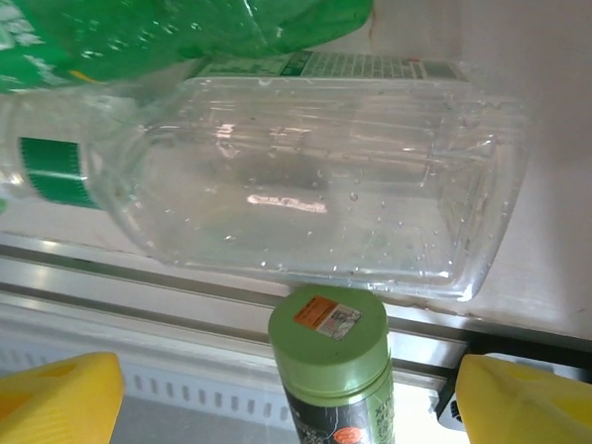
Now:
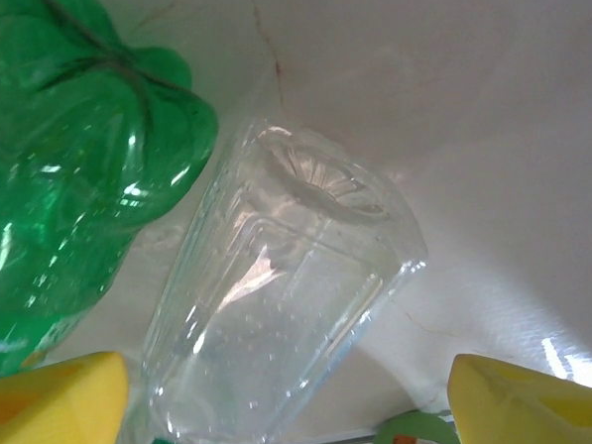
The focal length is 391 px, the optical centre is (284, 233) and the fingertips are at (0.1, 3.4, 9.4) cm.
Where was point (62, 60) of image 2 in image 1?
out of view
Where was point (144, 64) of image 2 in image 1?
out of view
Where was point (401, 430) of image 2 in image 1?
[323, 293]
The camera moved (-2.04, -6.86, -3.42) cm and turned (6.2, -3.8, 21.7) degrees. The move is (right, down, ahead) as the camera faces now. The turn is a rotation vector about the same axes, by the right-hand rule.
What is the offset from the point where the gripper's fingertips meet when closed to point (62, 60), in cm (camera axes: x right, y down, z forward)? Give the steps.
Same point in image 1: out of view, so can't triangulate
Depth ≈ 9.2 cm
Right of the camera = (x − centre x) × depth / focal length = (62 − 284) × 9.2 / 391 = -5.2 cm
Down from the camera = (y − centre y) × depth / focal length = (60 − 233) × 9.2 / 391 = -4.1 cm
From the fingertips = (right, down, depth) − fingertips = (-5.2, -4.1, 9.2) − (0.1, 3.4, 9.4) = (-5.3, -7.5, -0.2) cm
Would the fingertips close on that exact spot? no
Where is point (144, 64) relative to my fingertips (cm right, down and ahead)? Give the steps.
Same point in image 1: out of view, so can't triangulate
Depth ≈ 11.4 cm
Right of the camera = (x − centre x) × depth / focal length = (144 − 284) × 11.4 / 391 = -4.1 cm
Down from the camera = (y − centre y) × depth / focal length = (64 − 233) × 11.4 / 391 = -4.9 cm
From the fingertips = (right, down, depth) − fingertips = (-4.1, -4.9, 11.4) − (0.1, 3.4, 9.4) = (-4.2, -8.3, 2.0) cm
Would the fingertips close on that exact spot? no
